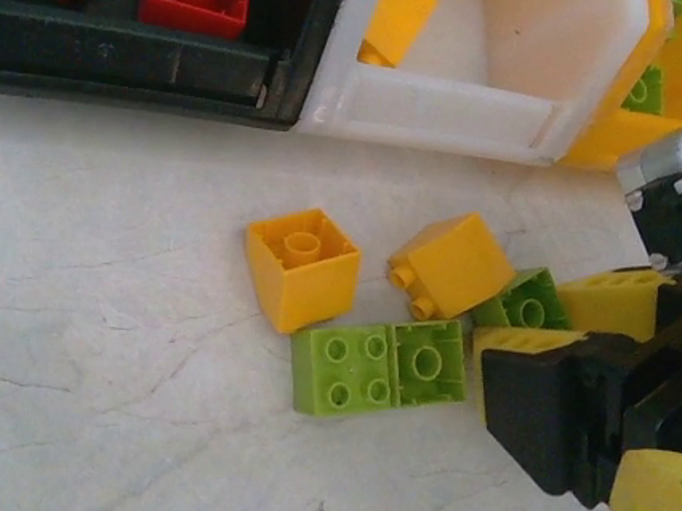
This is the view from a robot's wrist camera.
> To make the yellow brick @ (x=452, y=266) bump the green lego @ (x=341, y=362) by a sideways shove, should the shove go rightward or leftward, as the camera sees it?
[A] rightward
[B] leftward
[B] leftward
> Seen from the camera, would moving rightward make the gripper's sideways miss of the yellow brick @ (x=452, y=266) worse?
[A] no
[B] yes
[A] no
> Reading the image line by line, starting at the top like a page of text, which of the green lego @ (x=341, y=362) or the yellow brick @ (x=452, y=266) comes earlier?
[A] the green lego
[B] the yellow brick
[B] the yellow brick
